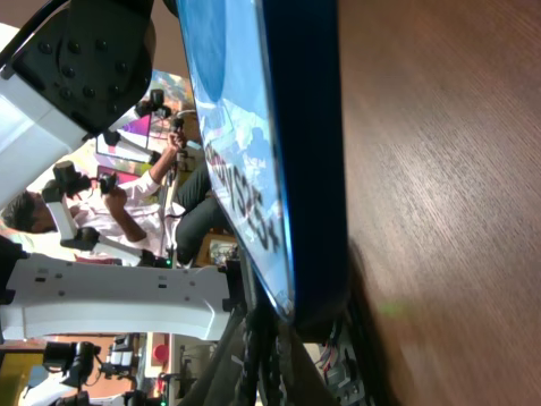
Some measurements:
Question: Which object has the greater depth, the surface at [178, 204] or the surface at [124, 305]?
Answer: My answer is the surface at [178, 204].

Question: What's the z-distance of the surface at [427, 251] from the camera?
Answer: About 14.2 inches from the camera.

Question: Tell me which of the surface at [465, 305] and the surface at [157, 112] sits nearer to the lens.
Answer: Should be the surface at [465, 305].

Question: Distance of the surface at [183, 306] from the lens?
Answer: Its depth is about 14.0 inches.

